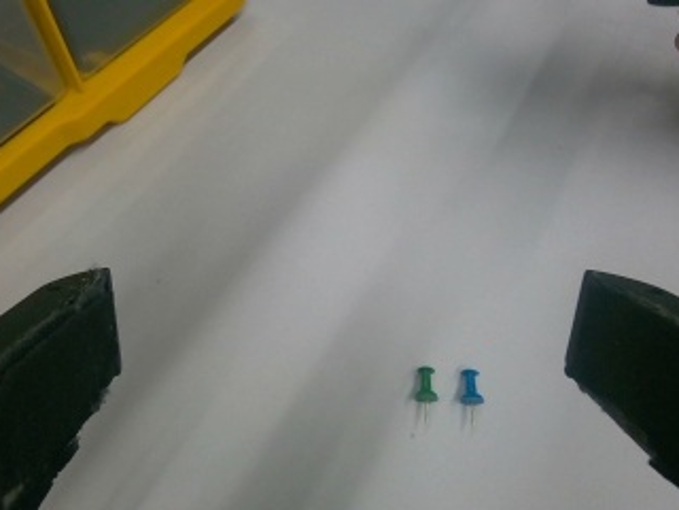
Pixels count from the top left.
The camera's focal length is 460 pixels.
[request] Tell me the distance between the green push pin at pixel (425, 383) and the blue push pin at pixel (472, 387). Use cm.
[reply] 2.0cm
[request] Please report the distance between the lens and the blue push pin at pixel (472, 387). Use cm.
[reply] 19.3cm
[request] What's the camera depth reading for the green push pin at pixel (425, 383) in cm?
[reply] 19.1cm
[request] If you measured from the camera, how much farther would the spot at pixel (88, 247) be than the spot at pixel (71, 351) in cm?
[reply] 13.9cm
[request] How far is it from the spot at pixel (213, 383) over to the spot at pixel (508, 311) in cm?
[reply] 13.5cm
[request] For this image, determine the depth of the spot at pixel (548, 366). Use cm.
[reply] 20.5cm
